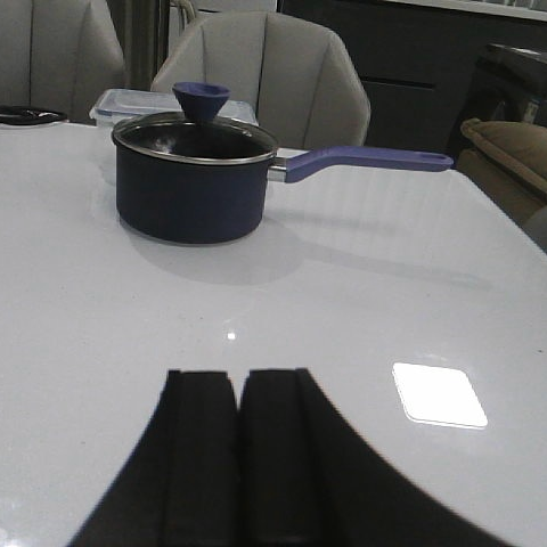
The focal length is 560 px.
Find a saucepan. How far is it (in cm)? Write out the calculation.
Pixel: (197, 168)
Opposite edges: (116, 162), (451, 162)
Apparent size = 451 - 116 = 335 px
True size ≈ 33.9 cm
Depth = focal length × true size / apparent size = 560 × 33.9 / 335 = 56.7 cm
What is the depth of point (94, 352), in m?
0.422
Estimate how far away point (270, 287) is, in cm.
53.2
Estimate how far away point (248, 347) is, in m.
0.448
